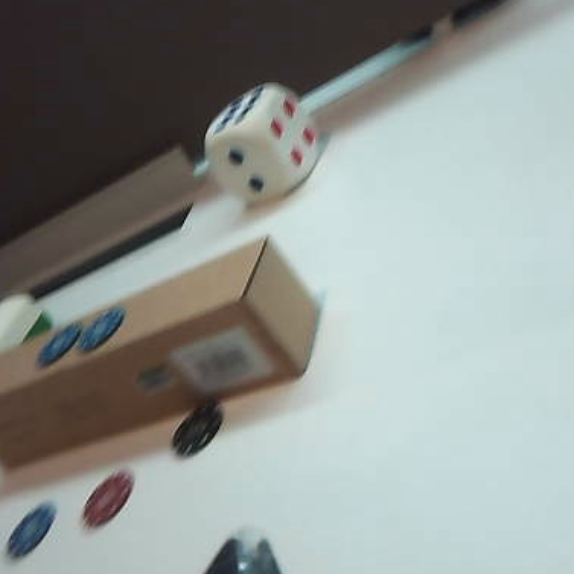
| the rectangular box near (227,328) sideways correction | Left: 4.7 centimeters. |
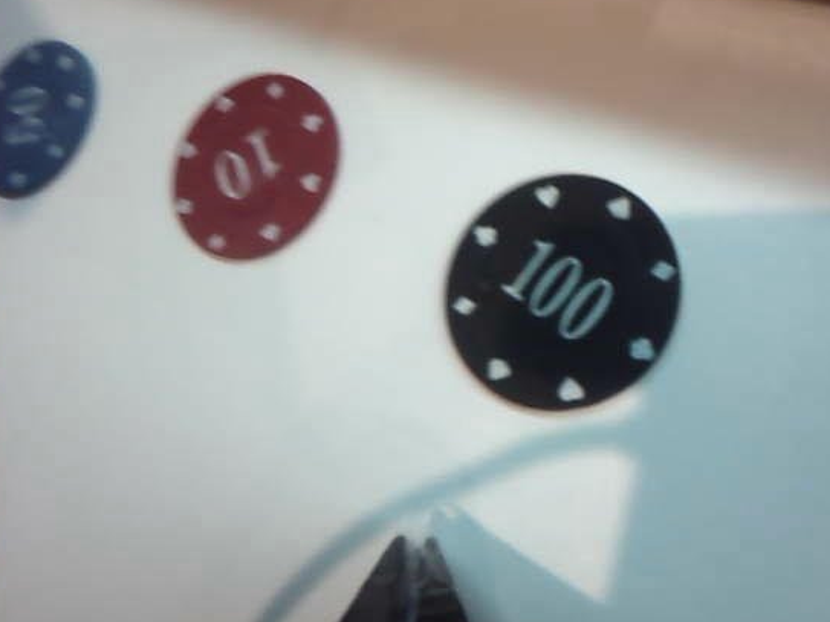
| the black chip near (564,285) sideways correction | Right: 2.2 centimeters. |
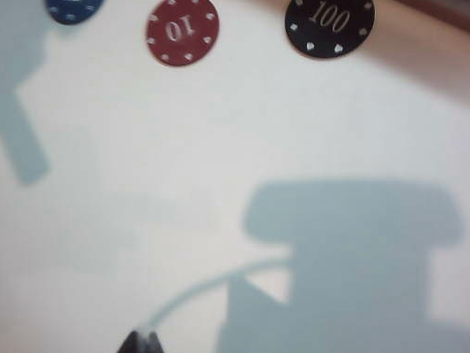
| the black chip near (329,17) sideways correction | Right: 7.3 centimeters. |
